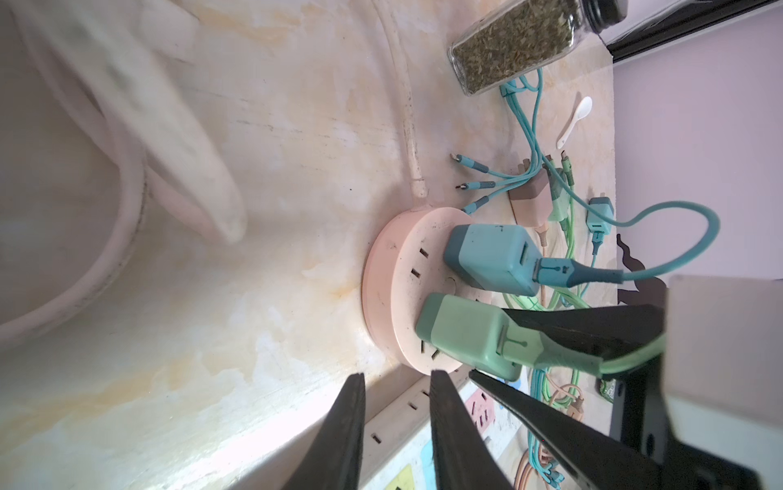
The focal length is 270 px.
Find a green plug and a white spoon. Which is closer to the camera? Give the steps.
Green plug: pixel (466, 327), depth ~ 14.1 cm
White spoon: pixel (585, 104), depth ~ 41.5 cm
Compare the depths: 14.1 < 41.5
Closer to the camera: green plug
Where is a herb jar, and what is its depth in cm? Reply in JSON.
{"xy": [531, 31], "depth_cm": 18.0}
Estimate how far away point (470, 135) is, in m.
0.24
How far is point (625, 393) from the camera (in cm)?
14.5
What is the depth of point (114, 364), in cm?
10.0
